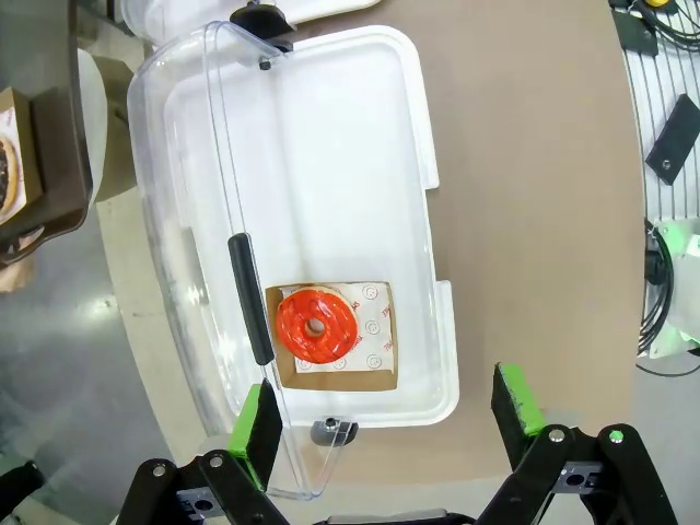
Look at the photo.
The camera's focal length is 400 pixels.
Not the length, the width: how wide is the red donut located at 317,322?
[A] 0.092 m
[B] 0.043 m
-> [A] 0.092 m
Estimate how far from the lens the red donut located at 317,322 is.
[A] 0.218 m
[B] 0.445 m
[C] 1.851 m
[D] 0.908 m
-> [B] 0.445 m
